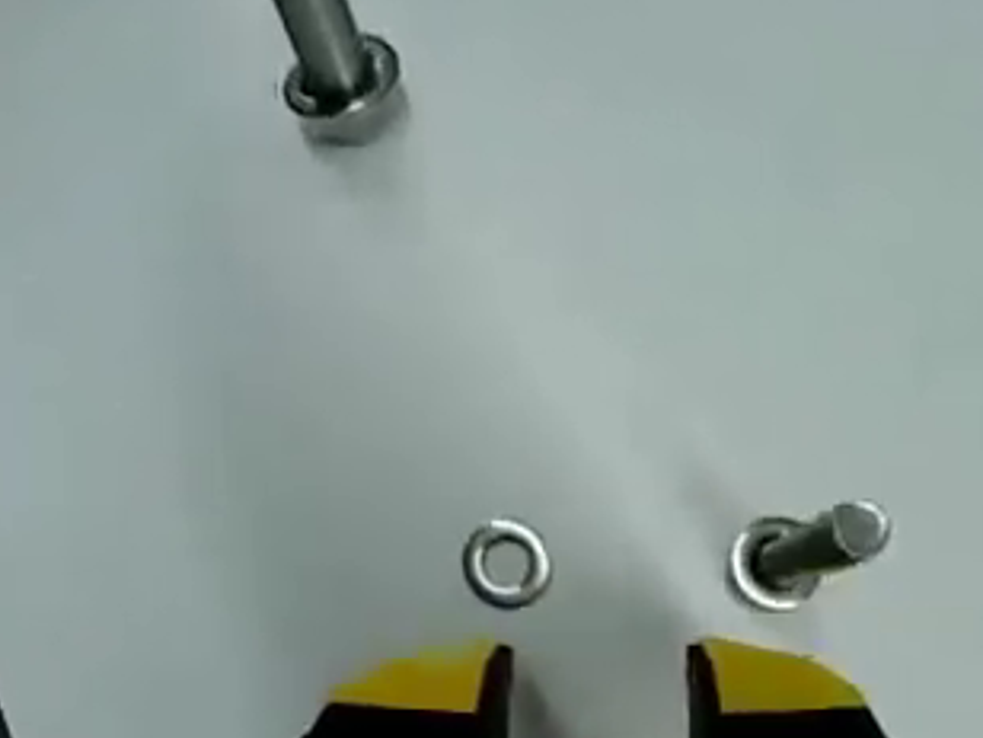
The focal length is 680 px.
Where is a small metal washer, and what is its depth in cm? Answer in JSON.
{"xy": [502, 528], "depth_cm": 14.5}
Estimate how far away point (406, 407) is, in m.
0.157
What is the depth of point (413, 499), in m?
0.148
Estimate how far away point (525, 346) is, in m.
0.162
